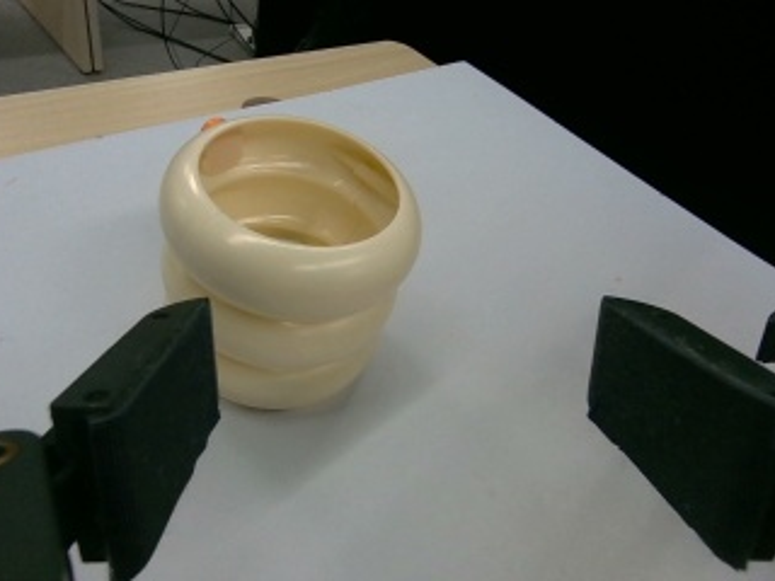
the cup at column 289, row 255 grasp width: 0.100 m
